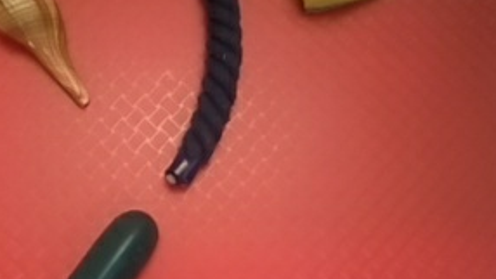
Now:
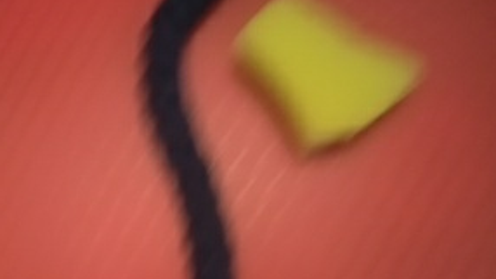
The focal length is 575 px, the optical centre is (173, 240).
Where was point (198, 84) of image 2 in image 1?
out of view
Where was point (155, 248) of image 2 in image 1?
[177, 54]
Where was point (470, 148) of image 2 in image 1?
[417, 39]
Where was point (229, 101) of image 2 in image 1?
out of view
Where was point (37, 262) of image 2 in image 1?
[83, 45]
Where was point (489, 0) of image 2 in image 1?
out of view
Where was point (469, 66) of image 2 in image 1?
out of view
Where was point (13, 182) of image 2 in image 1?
out of view
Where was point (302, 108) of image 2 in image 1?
out of view
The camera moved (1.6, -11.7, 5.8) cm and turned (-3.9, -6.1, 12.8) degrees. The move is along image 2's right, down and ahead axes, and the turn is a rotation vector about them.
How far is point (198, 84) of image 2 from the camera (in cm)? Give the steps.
Match in image 1: out of view, so can't triangulate
Estimated depth ≈ 21.8 cm
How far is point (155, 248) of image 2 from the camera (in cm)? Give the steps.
Match in image 1: (177, 54)
Lens distortion: small
Without the rotation = (177, 54) rotated by (3.9, 6.1, -12.8) degrees = (192, 6)
Disparity in y = 6 - 248 = -242 px
Pixels from centre = 6 - 240 = -234 px
Depth = (focal length * move down - pixels from centre * move ahead) / disparity = (575 * (-11.7) - (-234) * 5.8) / (-242) = (-6727.5 - (-1357.2)) / (-242) = -5370.3 / (-242) = 22.2 cm
